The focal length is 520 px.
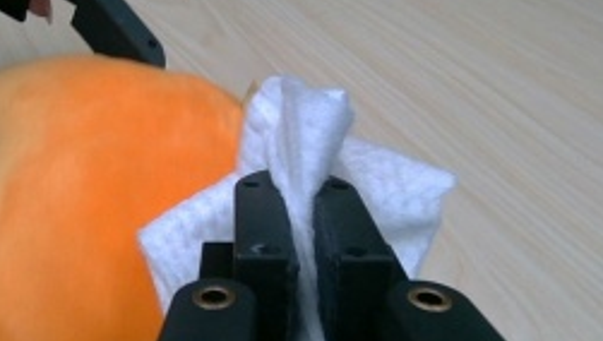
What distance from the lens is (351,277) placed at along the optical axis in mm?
74

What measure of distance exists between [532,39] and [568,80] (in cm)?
4.8

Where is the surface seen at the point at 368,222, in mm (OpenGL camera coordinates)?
(10, -8, -85)

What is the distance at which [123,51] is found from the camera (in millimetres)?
170

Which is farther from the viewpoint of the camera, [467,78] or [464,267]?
[467,78]

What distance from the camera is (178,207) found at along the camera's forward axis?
0.097 metres

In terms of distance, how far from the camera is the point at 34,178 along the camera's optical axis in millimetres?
120

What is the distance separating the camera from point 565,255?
244mm

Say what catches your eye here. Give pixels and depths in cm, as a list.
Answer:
- white wipe (315,176): 9.9 cm

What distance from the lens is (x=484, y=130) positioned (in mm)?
301

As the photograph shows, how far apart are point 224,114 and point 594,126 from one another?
0.865 feet

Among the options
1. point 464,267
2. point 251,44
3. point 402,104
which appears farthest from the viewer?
point 251,44

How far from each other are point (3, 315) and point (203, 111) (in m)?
0.063

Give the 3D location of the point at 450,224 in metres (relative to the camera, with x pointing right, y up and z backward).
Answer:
(0.067, -0.025, -0.247)

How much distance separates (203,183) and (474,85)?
0.852 ft

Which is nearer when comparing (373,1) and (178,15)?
(178,15)

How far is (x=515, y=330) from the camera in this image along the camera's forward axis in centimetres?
21.2

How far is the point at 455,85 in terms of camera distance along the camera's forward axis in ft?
1.083
